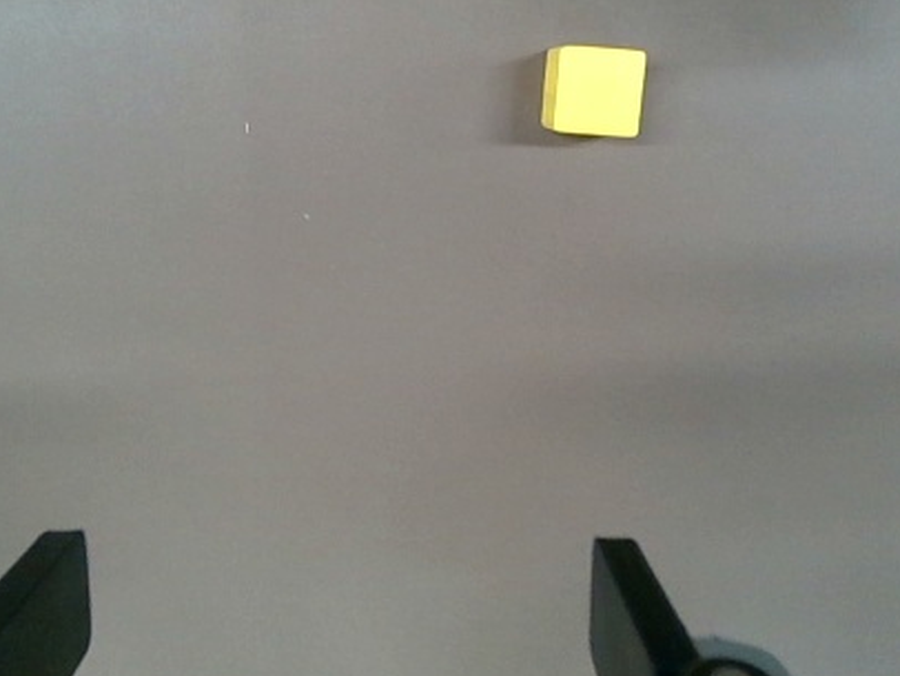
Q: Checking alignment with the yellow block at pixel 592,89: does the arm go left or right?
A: right
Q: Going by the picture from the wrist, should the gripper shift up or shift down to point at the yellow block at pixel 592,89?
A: up
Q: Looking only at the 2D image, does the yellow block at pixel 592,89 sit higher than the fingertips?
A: yes
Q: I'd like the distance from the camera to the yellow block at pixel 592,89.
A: approx. 49.2 cm
